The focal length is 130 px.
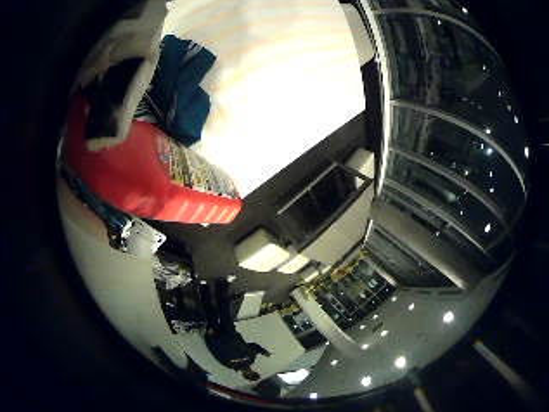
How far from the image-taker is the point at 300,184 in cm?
148.3

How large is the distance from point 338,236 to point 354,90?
135.4 cm

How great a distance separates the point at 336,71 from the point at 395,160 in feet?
9.61

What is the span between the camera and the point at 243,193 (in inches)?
18.58

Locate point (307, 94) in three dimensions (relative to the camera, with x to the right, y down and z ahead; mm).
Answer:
(103, -370, 322)

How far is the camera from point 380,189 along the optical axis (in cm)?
224.9

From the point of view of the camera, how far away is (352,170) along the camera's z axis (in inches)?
45.64

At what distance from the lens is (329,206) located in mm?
2145

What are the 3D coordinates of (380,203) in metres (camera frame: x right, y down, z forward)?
(2.525, 0.084, 2.571)

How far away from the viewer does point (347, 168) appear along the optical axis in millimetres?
1205

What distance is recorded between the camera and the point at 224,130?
31.1 centimetres

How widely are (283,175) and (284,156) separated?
2.800ft

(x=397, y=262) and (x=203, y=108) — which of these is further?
(x=397, y=262)

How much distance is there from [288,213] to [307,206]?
0.31m

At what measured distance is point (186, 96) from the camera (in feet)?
0.55

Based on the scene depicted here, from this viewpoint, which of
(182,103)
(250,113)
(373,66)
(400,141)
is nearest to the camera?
(182,103)

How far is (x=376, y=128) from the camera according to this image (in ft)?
5.10

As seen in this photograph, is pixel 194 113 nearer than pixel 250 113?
Yes

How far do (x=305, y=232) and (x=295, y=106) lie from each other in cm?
210.4

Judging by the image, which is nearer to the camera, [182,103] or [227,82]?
[182,103]

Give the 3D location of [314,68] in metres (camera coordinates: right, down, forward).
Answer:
(0.121, -0.451, 0.261)

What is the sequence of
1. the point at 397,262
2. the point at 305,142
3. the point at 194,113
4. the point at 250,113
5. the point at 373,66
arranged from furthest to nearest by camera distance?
the point at 397,262 > the point at 373,66 > the point at 305,142 > the point at 250,113 > the point at 194,113

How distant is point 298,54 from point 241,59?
19.0 cm
